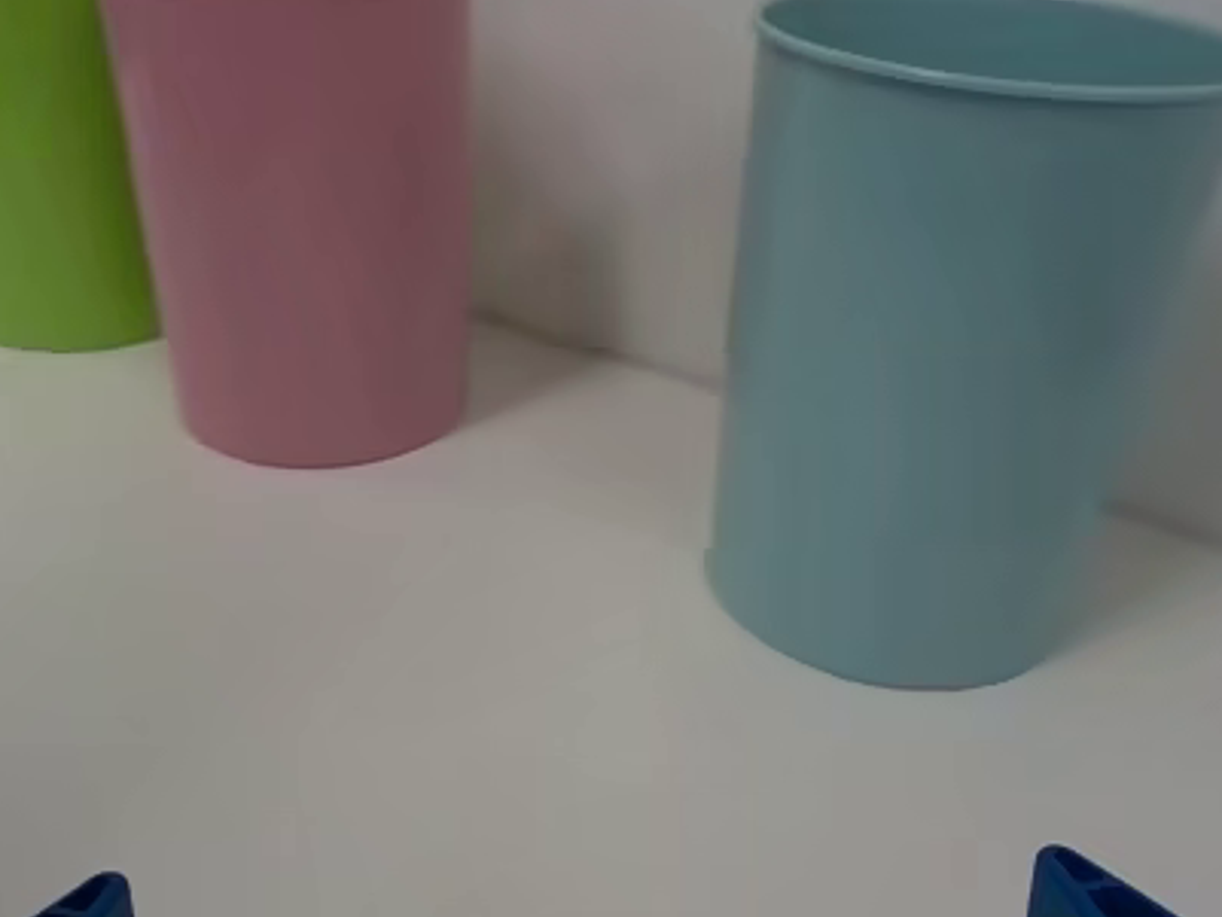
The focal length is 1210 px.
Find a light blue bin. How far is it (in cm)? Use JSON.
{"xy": [988, 333], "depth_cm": 36.6}
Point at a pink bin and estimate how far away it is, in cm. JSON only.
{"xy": [300, 181], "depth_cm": 49.4}
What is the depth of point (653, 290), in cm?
65.2
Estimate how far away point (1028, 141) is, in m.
0.330
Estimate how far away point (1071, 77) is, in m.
0.450
